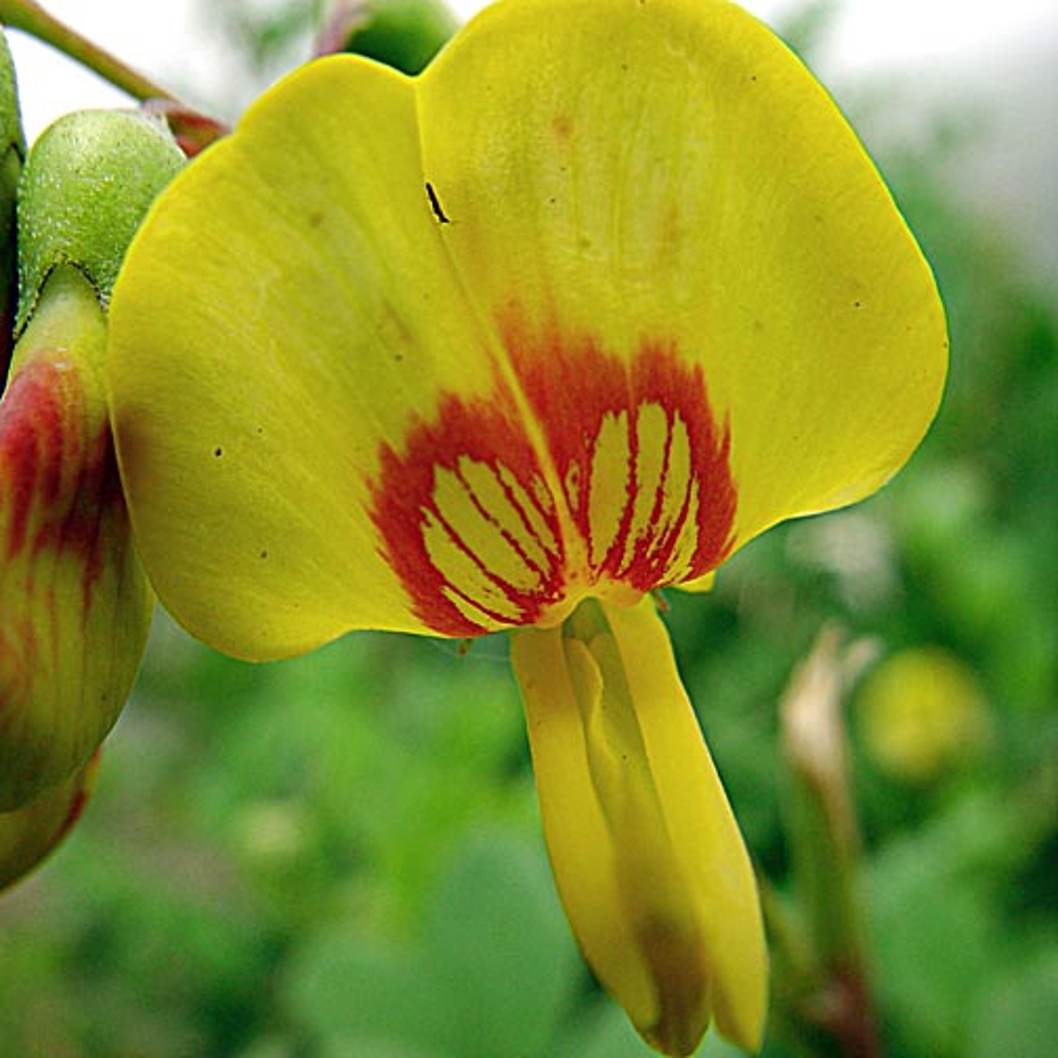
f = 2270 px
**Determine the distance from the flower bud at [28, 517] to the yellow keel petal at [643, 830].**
0.02 m.

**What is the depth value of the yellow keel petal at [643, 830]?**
0.06 m.

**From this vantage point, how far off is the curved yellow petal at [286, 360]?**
0.05 m.

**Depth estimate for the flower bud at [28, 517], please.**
0.05 m.

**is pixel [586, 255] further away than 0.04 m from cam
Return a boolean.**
True

